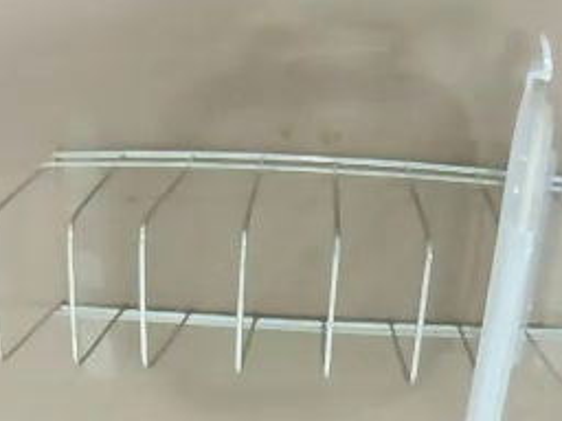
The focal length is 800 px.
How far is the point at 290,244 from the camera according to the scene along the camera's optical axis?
424mm

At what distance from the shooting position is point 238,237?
1.395ft

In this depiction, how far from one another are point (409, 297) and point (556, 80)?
140 millimetres

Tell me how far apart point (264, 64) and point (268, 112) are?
2.5cm

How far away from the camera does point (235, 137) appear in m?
0.414

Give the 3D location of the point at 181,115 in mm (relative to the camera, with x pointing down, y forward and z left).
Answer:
(-50, 413, 52)

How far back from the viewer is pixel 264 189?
418 millimetres

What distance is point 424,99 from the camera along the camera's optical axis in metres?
0.399

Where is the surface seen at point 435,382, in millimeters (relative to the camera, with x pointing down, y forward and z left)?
(97, 435, -87)

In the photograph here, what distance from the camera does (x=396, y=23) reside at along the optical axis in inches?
15.44

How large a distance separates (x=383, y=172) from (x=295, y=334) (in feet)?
0.337

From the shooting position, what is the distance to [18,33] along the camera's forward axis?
1.348 ft

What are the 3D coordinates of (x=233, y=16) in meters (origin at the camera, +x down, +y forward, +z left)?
(-0.099, 0.399, 0.025)

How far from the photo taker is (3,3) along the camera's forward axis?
40.7cm

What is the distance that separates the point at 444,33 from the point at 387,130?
5.7 cm

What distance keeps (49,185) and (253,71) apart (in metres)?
0.128

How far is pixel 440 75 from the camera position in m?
0.395

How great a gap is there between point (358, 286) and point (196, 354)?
100 mm
